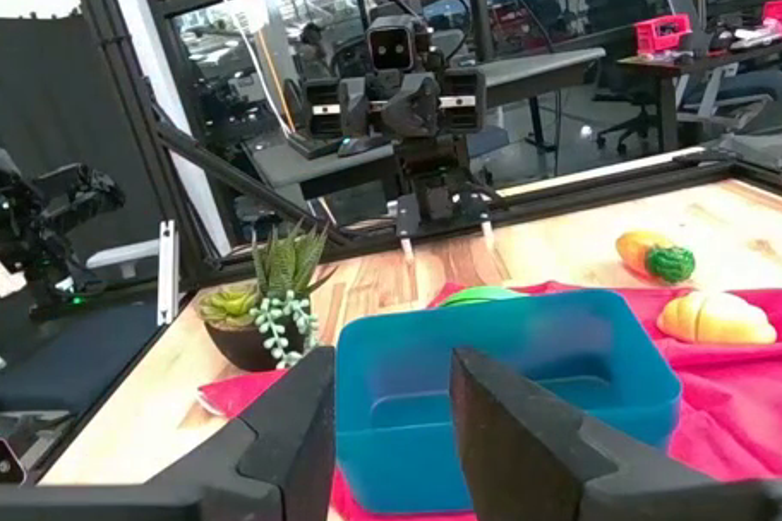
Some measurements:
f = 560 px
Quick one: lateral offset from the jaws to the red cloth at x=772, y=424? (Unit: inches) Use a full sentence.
To be in line with the red cloth at x=772, y=424, the fingertips should slide 8.9 inches right.
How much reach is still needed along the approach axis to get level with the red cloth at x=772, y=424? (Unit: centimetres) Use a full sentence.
The remaining forward travel before the fingers are even with the red cloth at x=772, y=424 is 16.4 centimetres.
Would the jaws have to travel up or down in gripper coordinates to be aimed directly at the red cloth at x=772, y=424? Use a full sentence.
To aim directly at the red cloth at x=772, y=424, the end effector must shift, in its own frame, down.
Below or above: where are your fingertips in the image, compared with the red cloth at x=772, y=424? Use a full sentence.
The fingertips appear above the red cloth at x=772, y=424 in the image.
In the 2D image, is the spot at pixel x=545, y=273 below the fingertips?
No.
